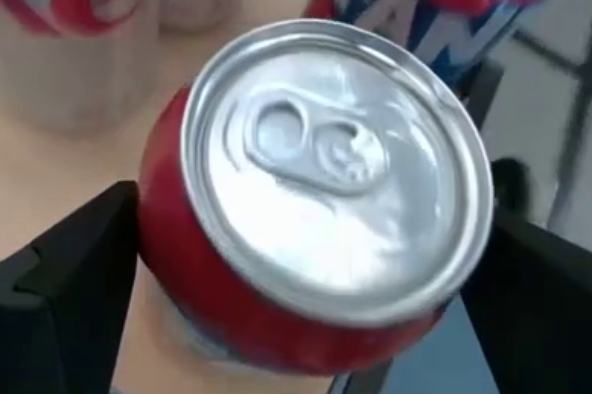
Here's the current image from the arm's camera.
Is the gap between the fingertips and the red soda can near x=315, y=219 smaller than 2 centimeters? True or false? False.
